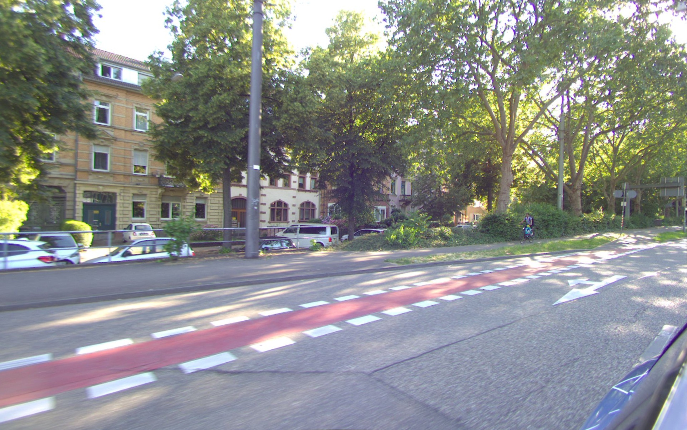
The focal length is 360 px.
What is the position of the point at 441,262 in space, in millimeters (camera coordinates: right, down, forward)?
(3210, 1531, 11091)

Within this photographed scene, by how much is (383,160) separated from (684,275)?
17556 mm

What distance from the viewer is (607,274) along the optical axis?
9.15 meters

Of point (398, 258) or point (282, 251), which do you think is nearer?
point (398, 258)

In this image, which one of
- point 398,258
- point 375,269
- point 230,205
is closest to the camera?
point 375,269

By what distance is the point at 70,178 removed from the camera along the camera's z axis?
26.1m

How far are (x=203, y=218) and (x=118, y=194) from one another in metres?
7.20

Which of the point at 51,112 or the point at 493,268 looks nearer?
the point at 493,268

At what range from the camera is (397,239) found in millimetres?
14554

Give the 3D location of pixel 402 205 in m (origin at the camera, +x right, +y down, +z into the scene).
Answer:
(9.26, -0.80, 52.25)

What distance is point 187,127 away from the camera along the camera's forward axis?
17.2 m

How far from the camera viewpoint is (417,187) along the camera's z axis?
3616 cm

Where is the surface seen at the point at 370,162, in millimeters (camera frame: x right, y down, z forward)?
(2309, -3414, 25814)

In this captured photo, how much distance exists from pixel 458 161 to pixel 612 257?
2429 cm

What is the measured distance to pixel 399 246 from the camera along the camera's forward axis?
14.5 metres

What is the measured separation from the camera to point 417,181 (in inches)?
1408

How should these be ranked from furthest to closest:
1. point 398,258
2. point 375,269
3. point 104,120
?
point 104,120
point 398,258
point 375,269

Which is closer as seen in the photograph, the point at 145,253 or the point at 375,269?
the point at 375,269

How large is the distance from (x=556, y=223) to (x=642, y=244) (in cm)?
529

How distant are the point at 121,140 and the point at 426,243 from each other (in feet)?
83.9

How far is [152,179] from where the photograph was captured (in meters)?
29.9

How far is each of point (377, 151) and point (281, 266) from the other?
18256 mm

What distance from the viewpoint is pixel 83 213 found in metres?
26.8
